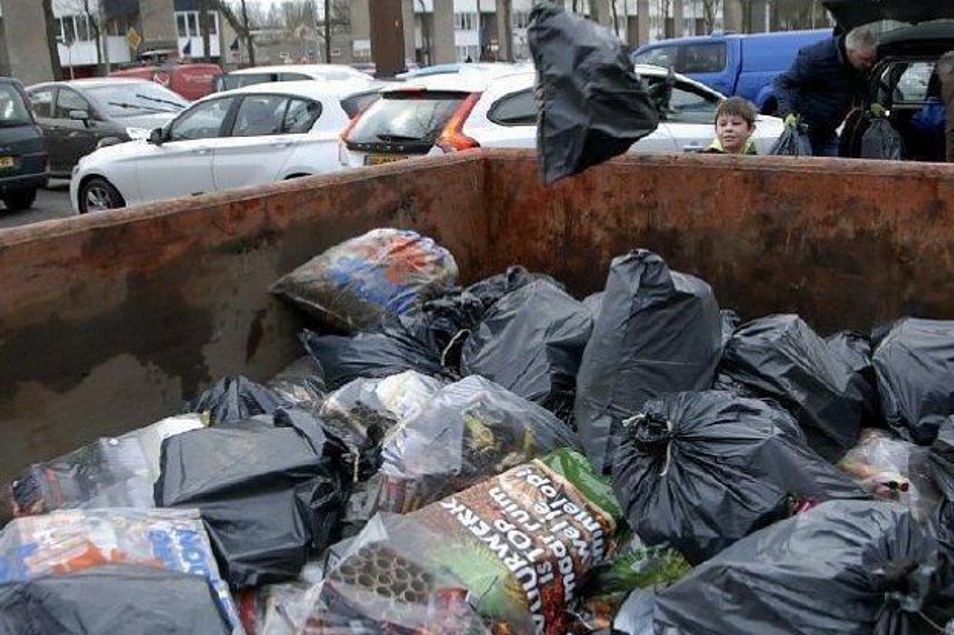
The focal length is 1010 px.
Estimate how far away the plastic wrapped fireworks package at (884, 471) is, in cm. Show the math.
Edges: (845, 452), (940, 509)
Actual size ≈ 31.4 cm
Size in the image = √((940 - 845)² + (509 - 452)²) = 111 px
Distance = focal length × actual size / size in the image = 1010 × 31.4 / 111 = 285.7 cm
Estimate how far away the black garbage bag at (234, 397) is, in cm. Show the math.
Edges: (190, 411), (278, 394)
Actual size ≈ 28.1 cm
Size in the image = √((278 - 190)² + (411 - 394)²) = 90 px
Distance = focal length × actual size / size in the image = 1010 × 28.1 / 90 = 315.3 cm
